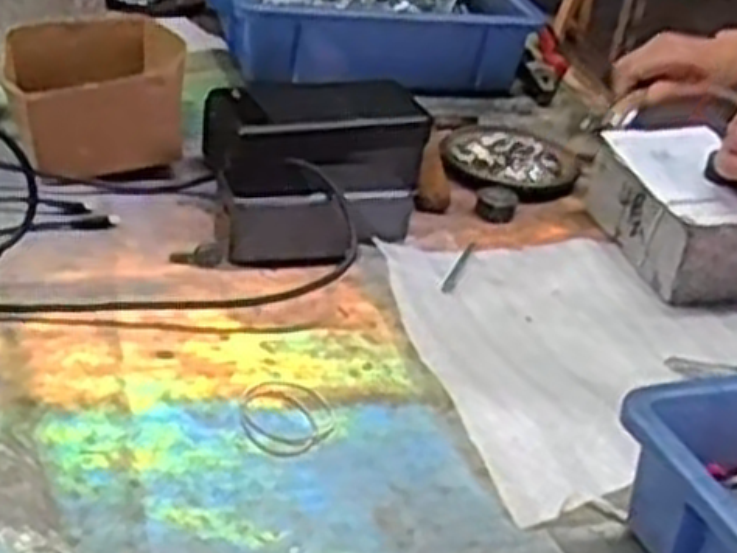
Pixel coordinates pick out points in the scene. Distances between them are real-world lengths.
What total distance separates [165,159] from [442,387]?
29.0 centimetres

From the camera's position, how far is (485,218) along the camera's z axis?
34.82 inches

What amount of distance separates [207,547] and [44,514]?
0.259 feet

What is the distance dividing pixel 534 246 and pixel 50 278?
0.339 metres

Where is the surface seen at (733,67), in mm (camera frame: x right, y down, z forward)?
(325, -186, 1084)

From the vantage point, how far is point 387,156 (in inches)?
33.18

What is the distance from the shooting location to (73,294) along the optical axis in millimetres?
713

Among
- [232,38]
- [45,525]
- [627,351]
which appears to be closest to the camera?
[45,525]

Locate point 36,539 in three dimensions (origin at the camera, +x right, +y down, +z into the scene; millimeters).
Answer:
(-155, 123, 547)

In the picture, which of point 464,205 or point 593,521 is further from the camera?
point 464,205

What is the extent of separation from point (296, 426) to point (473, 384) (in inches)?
4.17

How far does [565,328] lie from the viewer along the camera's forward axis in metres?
0.777

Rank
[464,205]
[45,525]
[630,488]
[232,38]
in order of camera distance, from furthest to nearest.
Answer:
[232,38]
[464,205]
[630,488]
[45,525]

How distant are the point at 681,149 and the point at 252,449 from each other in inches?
16.74

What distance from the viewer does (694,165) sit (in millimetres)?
868

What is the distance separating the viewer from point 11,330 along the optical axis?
0.686m

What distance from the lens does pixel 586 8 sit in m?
2.586

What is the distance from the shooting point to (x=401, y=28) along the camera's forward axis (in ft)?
3.401

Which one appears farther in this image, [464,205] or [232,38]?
[232,38]

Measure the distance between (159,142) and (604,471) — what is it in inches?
15.61

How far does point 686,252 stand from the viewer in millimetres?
795

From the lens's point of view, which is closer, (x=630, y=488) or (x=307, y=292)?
(x=630, y=488)

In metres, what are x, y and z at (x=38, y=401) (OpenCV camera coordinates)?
(-0.176, 0.067, 0.627)
